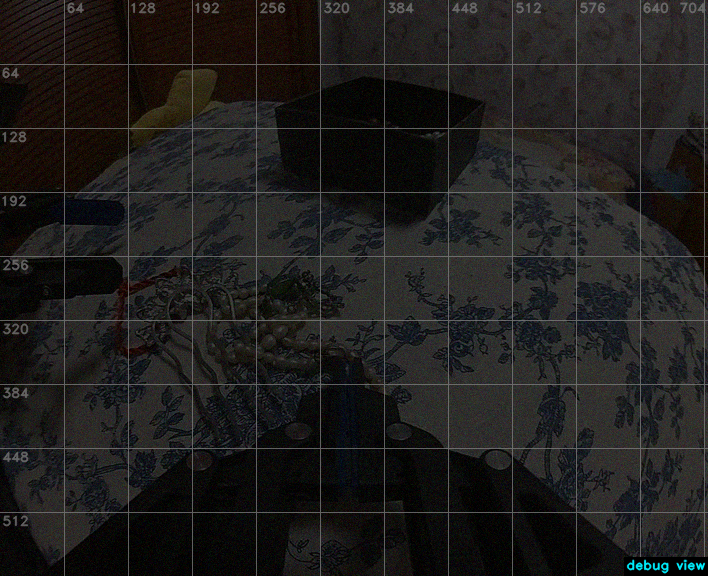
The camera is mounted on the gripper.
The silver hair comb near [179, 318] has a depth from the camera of 15 cm.
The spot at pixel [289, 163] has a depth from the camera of 24 cm.
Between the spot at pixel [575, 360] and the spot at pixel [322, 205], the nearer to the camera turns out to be the spot at pixel [575, 360].
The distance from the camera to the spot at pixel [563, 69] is 119 cm.
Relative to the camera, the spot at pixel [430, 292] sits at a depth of 16 cm.
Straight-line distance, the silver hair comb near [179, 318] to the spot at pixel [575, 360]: 21 cm.
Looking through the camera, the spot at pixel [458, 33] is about 137 cm away.
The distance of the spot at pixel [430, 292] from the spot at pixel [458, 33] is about 205 cm.
